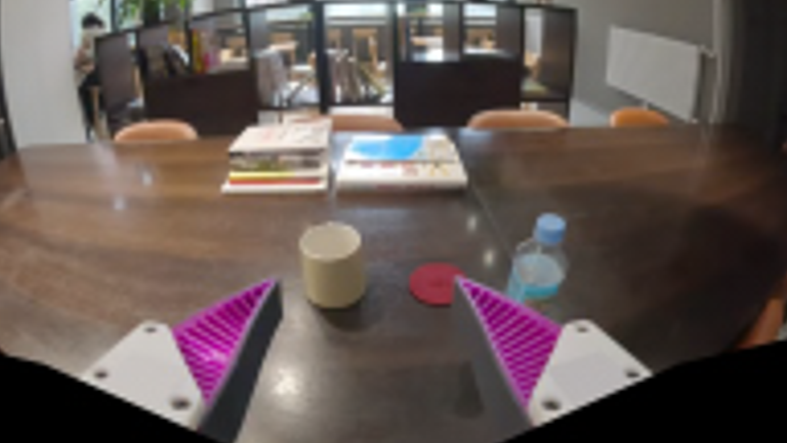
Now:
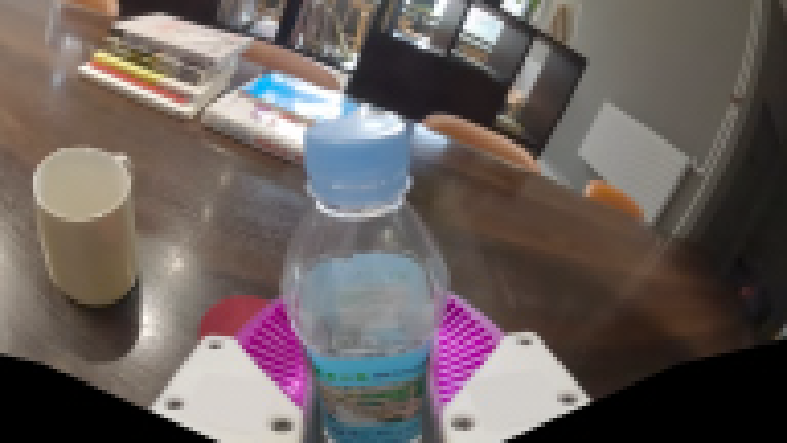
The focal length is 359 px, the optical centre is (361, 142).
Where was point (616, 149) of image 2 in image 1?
[637, 66]
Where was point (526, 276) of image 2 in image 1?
[574, 203]
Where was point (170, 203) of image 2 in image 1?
hidden
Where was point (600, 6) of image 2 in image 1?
out of view
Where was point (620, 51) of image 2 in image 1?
out of view
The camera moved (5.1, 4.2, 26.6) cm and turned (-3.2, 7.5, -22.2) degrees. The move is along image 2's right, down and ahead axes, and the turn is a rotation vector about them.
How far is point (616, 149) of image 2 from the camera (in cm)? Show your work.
Match in image 1: (637, 66)
Lens distortion: too large to triangulate
Estimated depth ≈ 299.8 cm
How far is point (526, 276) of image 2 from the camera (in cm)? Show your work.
Match in image 1: (574, 203)
Lens distortion: too large to triangulate
Estimated depth ≈ 45.5 cm
